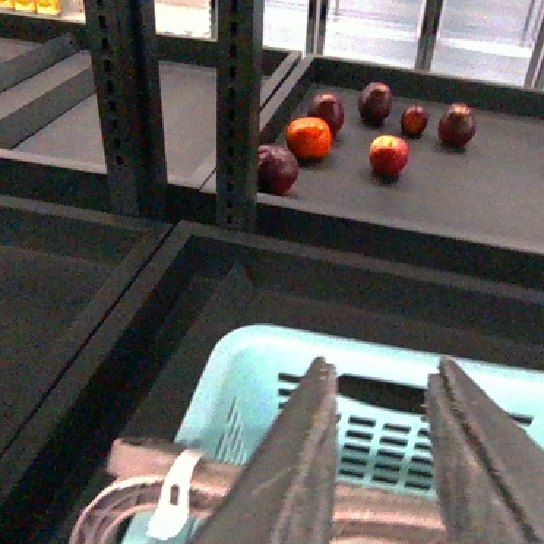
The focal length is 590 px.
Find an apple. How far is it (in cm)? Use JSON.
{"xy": [388, 151], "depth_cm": 107.9}
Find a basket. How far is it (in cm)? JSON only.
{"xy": [258, 363], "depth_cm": 44.3}
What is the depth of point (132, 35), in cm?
68.7
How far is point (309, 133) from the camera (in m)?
1.113
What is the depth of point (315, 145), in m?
1.119
